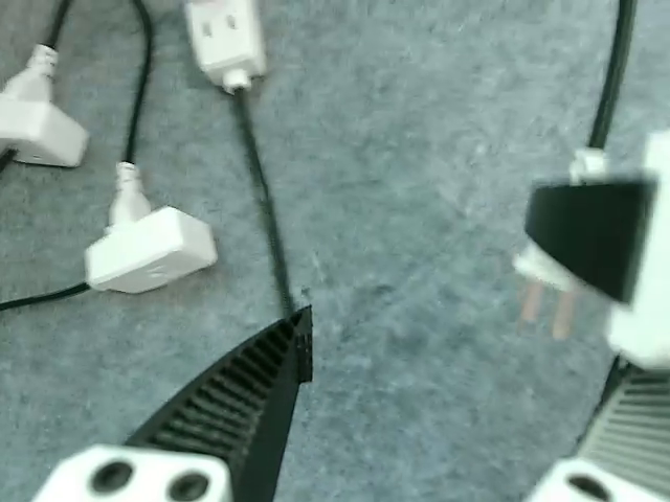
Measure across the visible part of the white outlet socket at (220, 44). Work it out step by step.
Real size ≈ 3.0 cm
Opposite edges: (193, 50), (263, 37)
Apparent size = √((263 − 193)² + (50 − 37)²) = 71 px
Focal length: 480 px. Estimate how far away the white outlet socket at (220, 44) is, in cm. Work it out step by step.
Distance = focal length × real size ÷ apparent size = 480 × 3.0 ÷ 71 = 20.3 cm
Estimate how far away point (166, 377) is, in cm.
20.3
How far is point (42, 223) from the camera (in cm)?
22.0
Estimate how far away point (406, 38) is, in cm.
19.6
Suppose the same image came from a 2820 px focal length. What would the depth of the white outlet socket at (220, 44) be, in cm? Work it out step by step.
Distance = focal length × real size ÷ apparent size = 2820 × 3.0 ÷ 71 = 119.2 cm
